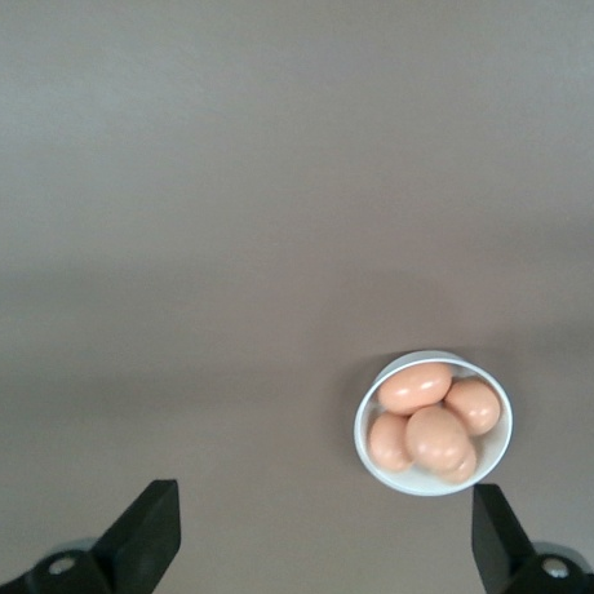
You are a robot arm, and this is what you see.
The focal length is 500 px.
Q1. Where is the egg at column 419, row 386 vertically in the frame compared to the bowl at column 416, row 481, up or down?
A1. up

Q2. Can you confirm whether the egg is wider than 0.042 m? (Y/N)
A2. N

